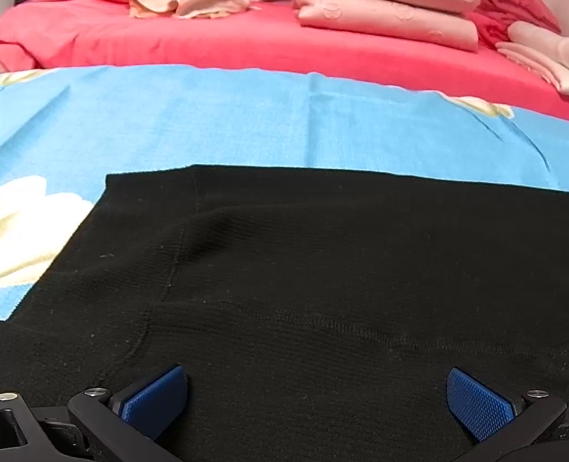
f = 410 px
Question: Depth reading at the point at (435,77), in inches? Return JSON.
Answer: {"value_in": 33.7}

Question: depth of the point at (303,12)
In inches, please. Return JSON.
Answer: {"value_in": 35.2}

Question: Tell me: the point at (351,62) or the point at (400,308), which is nearer the camera? Return JSON.
Answer: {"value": "point at (400,308)"}

Question: Which is farther out, the point at (281,213) or the point at (416,156)? Return JSON.
Answer: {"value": "point at (416,156)"}

